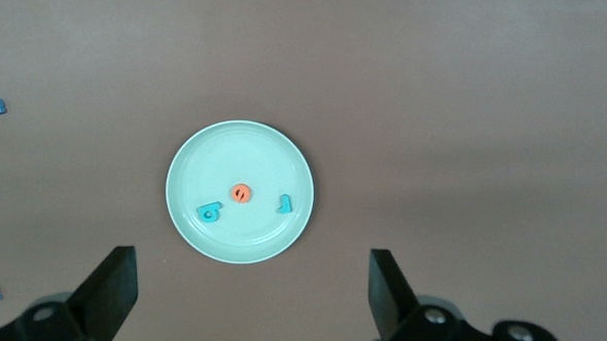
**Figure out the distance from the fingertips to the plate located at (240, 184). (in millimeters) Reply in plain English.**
The Euclidean distance from the gripper fingertips to the plate located at (240, 184) is 387 mm.

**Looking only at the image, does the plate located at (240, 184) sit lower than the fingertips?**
No.

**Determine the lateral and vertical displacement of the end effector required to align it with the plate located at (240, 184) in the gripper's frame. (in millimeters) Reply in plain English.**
The sideways and vertical offset from the gripper's axis to the plate located at (240, 184) is 43 mm to the left and 81 mm down.

